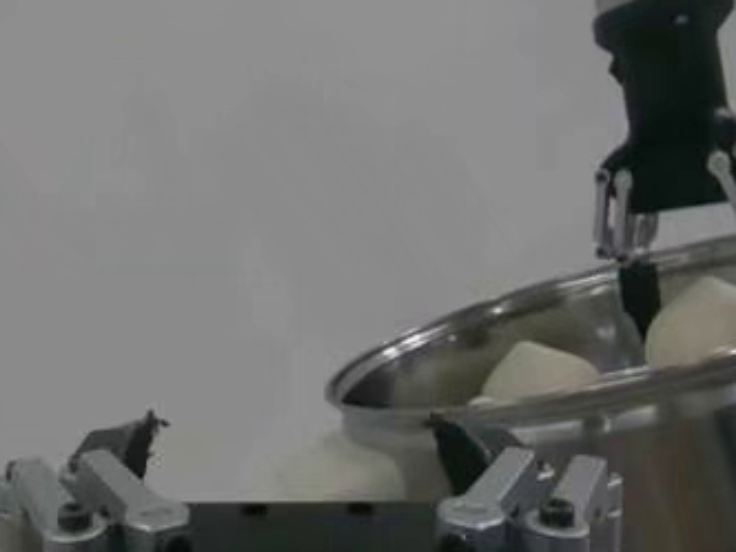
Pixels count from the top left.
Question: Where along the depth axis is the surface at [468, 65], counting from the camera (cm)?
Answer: Roughly 70.5cm from the viewpoint.

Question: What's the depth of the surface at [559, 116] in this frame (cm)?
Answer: Around 72.6cm.

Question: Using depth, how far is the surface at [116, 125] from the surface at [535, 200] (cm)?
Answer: Roughly 40.2cm.

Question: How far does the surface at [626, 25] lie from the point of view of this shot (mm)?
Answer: I'd estimate 409mm.

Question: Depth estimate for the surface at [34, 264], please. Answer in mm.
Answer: The camera is 635mm from the surface at [34, 264].

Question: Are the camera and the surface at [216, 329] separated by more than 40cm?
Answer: yep

